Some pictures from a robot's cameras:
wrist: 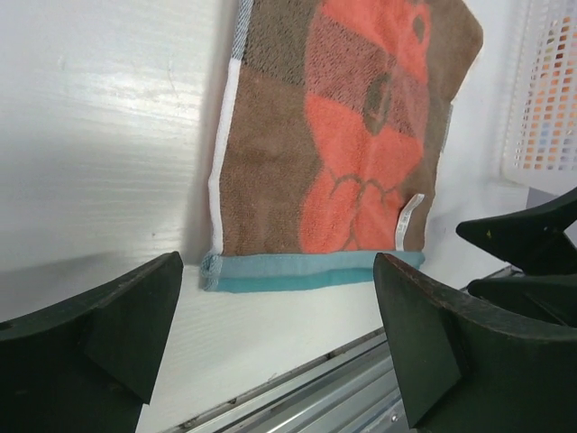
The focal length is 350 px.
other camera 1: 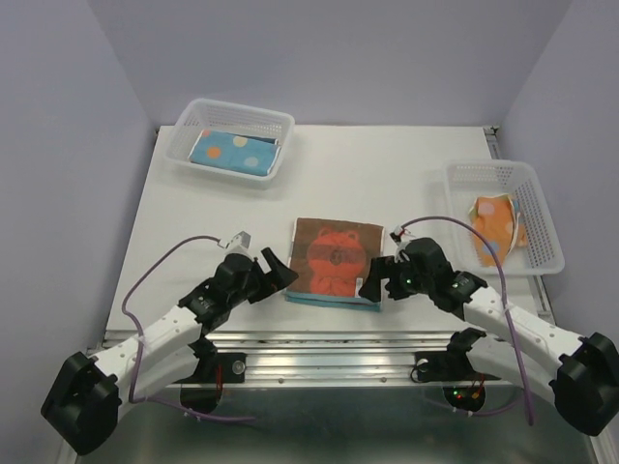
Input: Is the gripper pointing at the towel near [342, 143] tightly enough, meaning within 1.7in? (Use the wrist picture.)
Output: no
